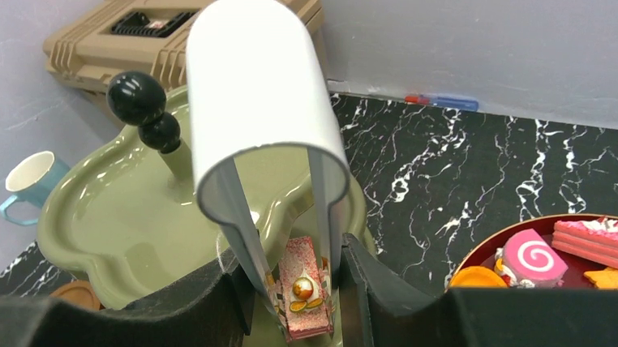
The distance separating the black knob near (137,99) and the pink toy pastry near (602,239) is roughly 42.2cm.
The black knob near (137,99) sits 17.9cm from the camera.
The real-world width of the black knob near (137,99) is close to 2.4cm.
